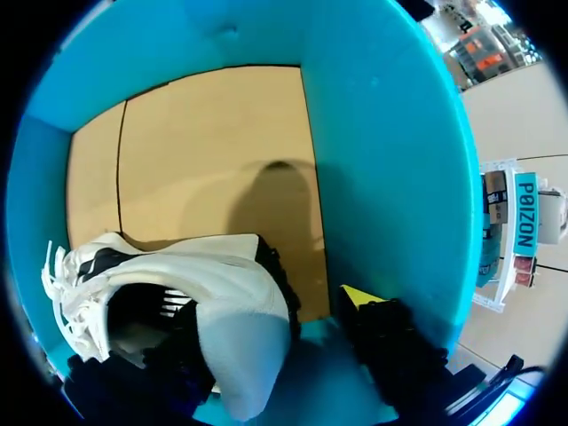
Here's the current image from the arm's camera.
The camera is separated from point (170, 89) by 0.129m.
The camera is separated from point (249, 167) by 0.153m.
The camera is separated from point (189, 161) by 0.143m.
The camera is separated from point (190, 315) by 0.068m.
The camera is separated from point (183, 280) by 0.079m.
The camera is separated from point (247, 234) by 0.141m.
